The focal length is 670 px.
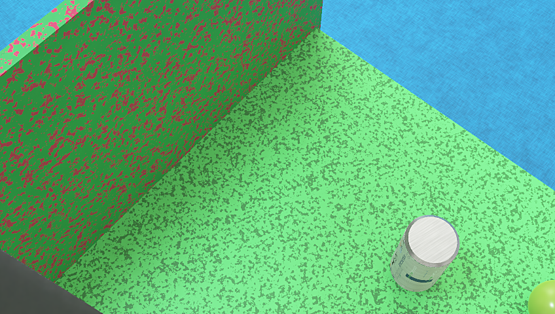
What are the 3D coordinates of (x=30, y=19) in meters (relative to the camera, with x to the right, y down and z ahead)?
(-0.752, -0.417, 2.026)

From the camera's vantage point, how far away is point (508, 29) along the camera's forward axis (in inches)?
79.02

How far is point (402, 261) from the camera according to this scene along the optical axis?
0.82 meters

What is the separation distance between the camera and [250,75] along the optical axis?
990 mm

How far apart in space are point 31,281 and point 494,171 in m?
0.74

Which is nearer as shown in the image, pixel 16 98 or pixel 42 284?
pixel 42 284

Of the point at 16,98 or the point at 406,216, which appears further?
the point at 406,216

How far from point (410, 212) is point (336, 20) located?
119.1 cm

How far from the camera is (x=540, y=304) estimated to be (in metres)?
0.83

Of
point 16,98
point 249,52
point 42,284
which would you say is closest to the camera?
point 42,284

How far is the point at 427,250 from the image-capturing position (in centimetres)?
78.7

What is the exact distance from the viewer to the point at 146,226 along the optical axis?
3.053ft

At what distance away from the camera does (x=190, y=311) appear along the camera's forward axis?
2.883 ft

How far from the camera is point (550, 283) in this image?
2.758 ft

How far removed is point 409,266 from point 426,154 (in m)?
0.22

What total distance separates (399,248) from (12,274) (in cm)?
56.1

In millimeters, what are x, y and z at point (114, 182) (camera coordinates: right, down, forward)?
(-209, 32, 856)

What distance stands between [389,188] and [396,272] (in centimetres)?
13.8

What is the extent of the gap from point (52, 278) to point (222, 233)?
0.23m

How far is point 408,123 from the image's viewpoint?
1.00 metres

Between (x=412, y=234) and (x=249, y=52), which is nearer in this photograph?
(x=412, y=234)

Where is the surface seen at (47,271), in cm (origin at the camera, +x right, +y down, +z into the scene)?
(-29.7, 14.8, 86.0)

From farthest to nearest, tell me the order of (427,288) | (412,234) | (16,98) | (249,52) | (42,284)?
1. (249,52)
2. (427,288)
3. (412,234)
4. (16,98)
5. (42,284)
